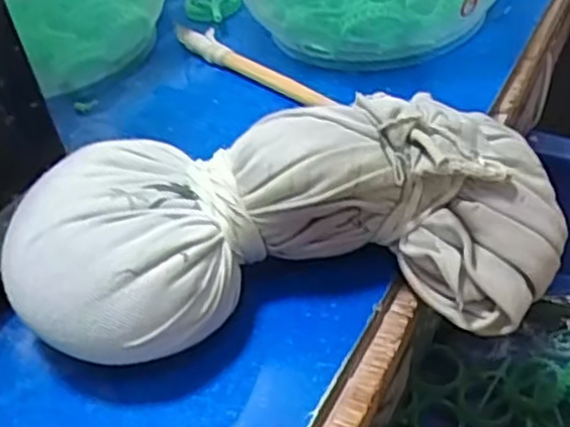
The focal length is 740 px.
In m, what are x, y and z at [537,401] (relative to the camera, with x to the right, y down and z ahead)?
(0.107, 0.080, 0.315)

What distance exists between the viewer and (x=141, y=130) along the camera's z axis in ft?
0.89

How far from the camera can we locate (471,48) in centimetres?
27.9

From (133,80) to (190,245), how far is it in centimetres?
14.4

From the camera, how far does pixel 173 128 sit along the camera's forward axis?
0.881ft

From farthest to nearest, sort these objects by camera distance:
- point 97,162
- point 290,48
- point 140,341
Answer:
point 290,48
point 97,162
point 140,341

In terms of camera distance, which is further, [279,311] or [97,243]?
[279,311]

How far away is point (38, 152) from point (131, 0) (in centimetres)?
9.0

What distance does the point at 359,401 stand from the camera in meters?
0.18

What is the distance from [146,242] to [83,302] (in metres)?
0.02

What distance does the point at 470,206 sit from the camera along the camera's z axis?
18.6cm

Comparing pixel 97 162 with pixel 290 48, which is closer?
pixel 97 162

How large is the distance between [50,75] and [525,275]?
0.19 meters

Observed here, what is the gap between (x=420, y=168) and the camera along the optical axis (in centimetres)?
17.9

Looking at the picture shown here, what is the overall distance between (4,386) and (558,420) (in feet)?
0.74

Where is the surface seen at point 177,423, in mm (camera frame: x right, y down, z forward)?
(-25, 50, 175)

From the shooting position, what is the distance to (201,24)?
0.33 meters

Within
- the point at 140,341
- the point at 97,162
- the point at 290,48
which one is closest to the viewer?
the point at 140,341

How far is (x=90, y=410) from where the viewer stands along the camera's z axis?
18.1cm

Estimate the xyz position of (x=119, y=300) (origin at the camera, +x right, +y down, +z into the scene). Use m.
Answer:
(-0.037, 0.019, 0.165)

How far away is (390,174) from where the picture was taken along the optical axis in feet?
0.59
